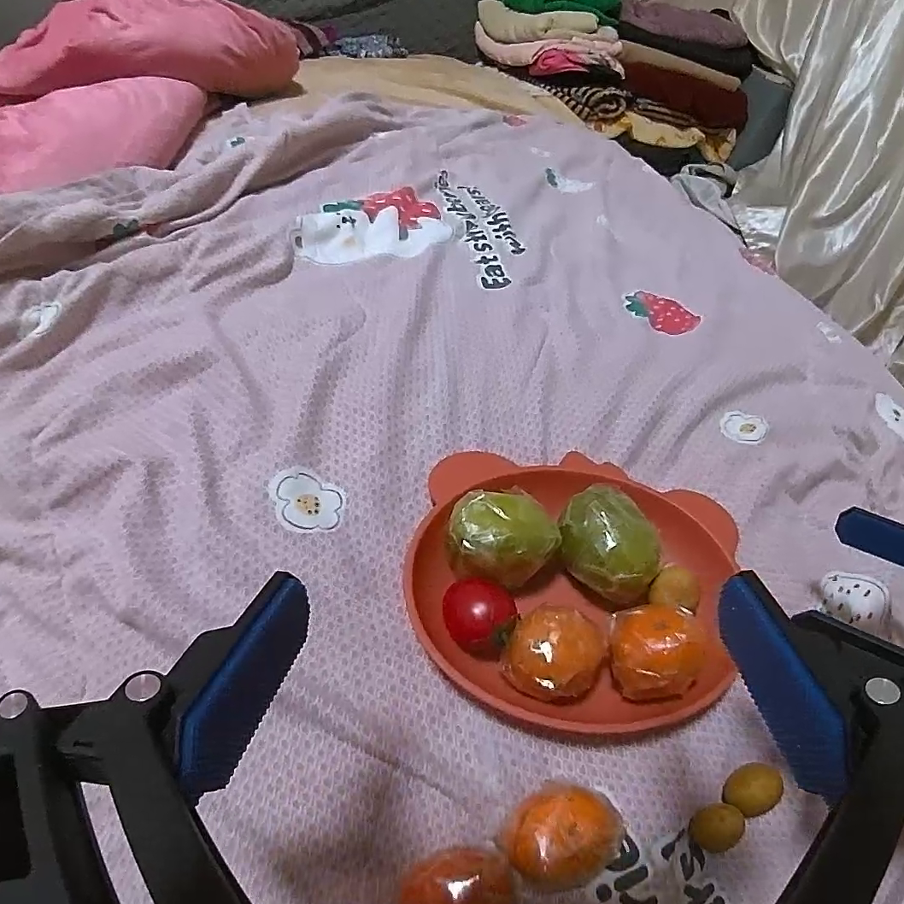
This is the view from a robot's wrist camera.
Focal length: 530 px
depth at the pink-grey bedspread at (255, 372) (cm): 26.4
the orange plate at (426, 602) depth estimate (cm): 20.5
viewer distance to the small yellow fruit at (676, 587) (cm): 22.5
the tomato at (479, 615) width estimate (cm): 3.0
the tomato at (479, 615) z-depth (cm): 19.9
